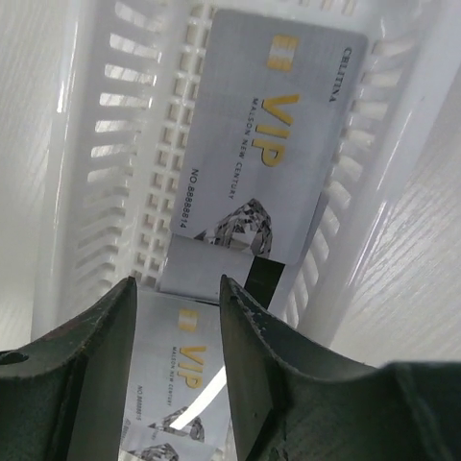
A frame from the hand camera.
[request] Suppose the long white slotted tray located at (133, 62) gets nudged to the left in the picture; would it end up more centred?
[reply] no
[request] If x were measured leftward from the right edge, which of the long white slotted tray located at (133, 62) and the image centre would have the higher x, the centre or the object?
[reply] the object
